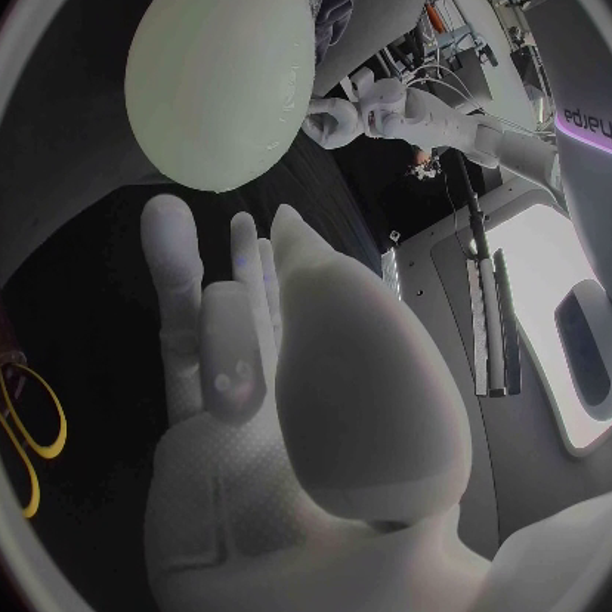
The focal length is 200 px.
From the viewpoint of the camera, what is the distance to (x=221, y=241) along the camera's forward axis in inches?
29.08

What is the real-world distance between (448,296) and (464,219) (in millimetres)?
1051

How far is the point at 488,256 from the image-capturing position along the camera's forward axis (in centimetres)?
46.1

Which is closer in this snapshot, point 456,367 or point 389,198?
point 456,367

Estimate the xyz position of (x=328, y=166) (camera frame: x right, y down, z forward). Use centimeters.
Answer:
(26.1, -132.5, 212.3)

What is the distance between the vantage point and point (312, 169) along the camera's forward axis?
169.9 centimetres

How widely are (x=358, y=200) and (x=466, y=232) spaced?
151.4cm

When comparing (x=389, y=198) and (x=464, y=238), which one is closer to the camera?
(x=464, y=238)

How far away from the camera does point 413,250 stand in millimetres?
2402

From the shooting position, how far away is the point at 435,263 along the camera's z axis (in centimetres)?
196.6

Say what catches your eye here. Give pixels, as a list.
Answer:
- balloon (222,61)

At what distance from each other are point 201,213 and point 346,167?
7.862 feet

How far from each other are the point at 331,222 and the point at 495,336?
58.60 inches

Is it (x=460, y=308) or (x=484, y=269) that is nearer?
(x=484, y=269)

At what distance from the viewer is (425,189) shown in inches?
87.08

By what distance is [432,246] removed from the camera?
2163 millimetres

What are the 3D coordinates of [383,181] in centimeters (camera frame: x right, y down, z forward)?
(105.7, -136.6, 238.3)

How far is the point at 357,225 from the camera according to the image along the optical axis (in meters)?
2.343
